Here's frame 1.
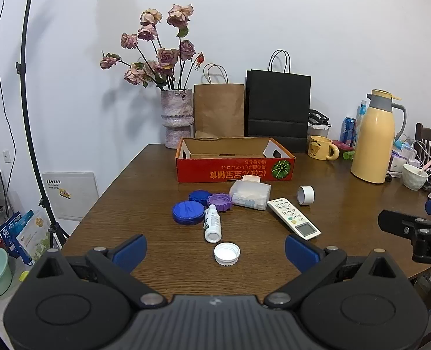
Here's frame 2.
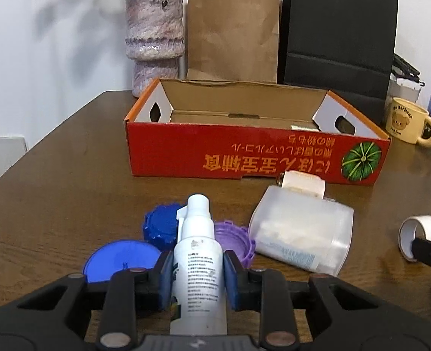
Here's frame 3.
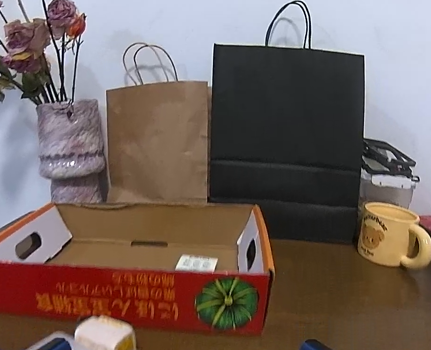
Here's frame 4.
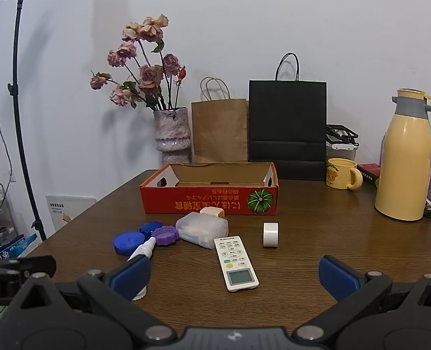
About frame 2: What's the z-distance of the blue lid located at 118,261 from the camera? About 194 millimetres.
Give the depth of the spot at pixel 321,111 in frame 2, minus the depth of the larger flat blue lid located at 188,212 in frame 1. 79 millimetres.
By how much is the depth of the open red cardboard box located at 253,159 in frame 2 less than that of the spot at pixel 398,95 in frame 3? 303 millimetres.
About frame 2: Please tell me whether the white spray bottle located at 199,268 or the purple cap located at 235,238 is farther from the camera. The purple cap.
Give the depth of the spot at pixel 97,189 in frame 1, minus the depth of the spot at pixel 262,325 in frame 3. 764 millimetres.
